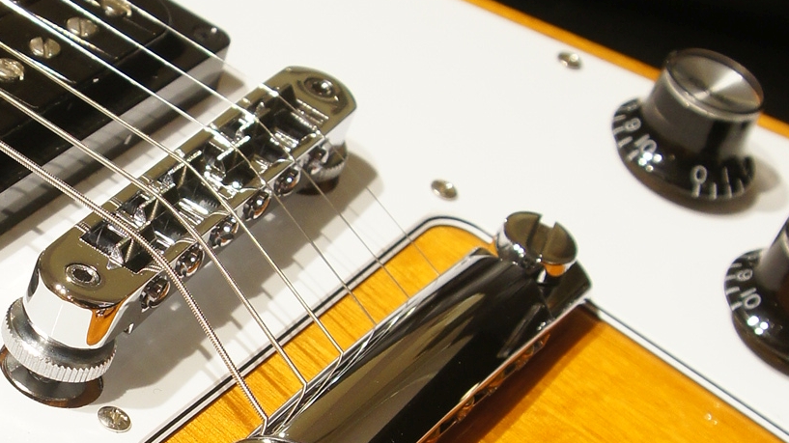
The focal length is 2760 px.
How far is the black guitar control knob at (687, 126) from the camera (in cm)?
46.1
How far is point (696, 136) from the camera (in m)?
0.453
